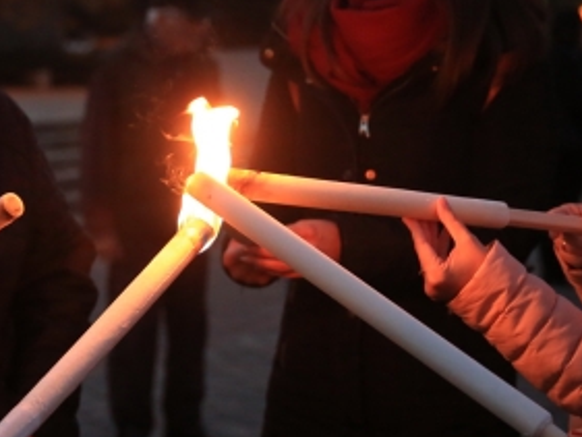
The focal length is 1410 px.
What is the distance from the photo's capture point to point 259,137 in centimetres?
334

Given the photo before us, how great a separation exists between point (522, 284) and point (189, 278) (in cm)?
489

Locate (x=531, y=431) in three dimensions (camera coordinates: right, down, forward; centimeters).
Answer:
(29, 26, 176)

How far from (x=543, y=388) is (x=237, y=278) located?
2.45 ft

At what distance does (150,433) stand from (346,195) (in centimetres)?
544

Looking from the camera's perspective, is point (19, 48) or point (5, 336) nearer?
point (5, 336)

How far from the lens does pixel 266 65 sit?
3.24 metres

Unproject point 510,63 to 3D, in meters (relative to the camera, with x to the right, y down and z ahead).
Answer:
(0.47, -0.33, 3.08)

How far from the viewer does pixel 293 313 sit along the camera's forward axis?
3148mm

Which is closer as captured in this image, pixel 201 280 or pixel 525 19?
pixel 525 19

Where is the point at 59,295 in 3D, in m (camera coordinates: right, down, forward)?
(-0.52, 0.17, 3.12)

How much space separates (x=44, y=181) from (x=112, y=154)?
12.8ft

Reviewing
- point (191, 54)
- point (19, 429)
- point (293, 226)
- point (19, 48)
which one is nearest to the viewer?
point (19, 429)

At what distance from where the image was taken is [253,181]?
2015mm

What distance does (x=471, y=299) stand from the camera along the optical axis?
2371 millimetres

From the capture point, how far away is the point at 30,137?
315 cm

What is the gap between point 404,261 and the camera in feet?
9.60

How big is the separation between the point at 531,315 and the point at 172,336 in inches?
196

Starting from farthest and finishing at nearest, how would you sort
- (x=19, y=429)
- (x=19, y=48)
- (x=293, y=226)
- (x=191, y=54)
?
(x=19, y=48) → (x=191, y=54) → (x=293, y=226) → (x=19, y=429)

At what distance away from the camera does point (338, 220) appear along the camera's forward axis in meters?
2.97

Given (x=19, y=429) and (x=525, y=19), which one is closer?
(x=19, y=429)

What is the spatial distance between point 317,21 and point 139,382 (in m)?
4.26

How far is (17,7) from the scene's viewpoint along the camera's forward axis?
106 ft
